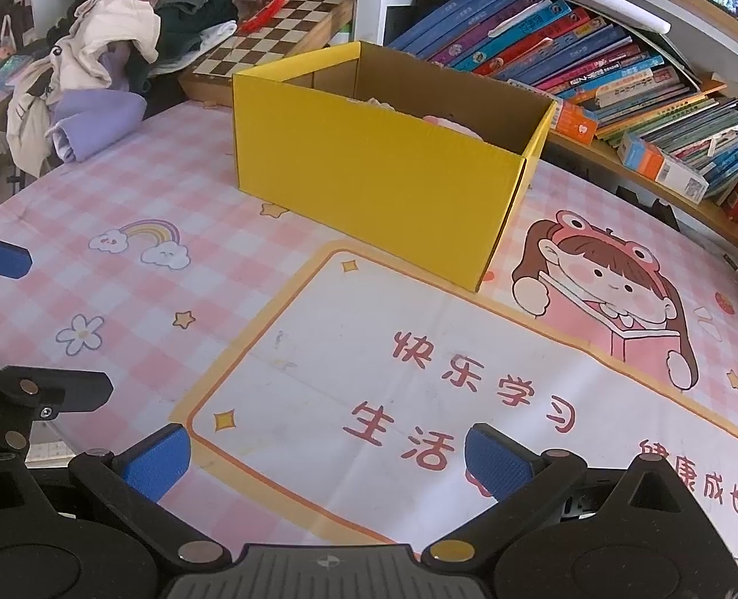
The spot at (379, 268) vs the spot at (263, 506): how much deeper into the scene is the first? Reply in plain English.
140mm behind.
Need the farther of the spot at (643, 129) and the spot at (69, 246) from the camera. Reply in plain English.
The spot at (643, 129), by depth.
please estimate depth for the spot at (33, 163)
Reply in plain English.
Its depth is about 539mm.
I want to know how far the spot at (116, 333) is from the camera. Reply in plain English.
I'd say 258mm.
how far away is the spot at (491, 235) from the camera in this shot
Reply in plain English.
294mm, roughly.
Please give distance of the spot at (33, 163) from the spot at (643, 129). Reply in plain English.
Around 991mm.
